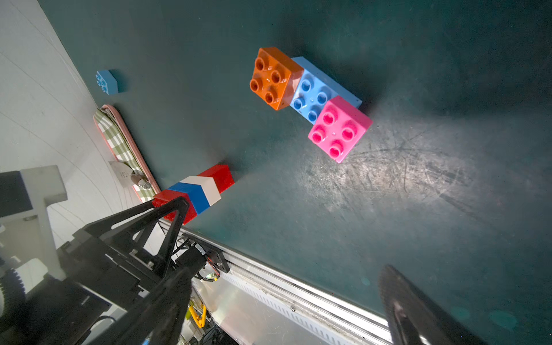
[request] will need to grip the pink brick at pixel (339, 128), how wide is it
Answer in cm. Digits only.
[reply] 3.1
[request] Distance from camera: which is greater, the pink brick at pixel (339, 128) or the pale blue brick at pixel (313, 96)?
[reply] pale blue brick
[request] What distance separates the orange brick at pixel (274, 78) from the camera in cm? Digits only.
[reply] 14.6
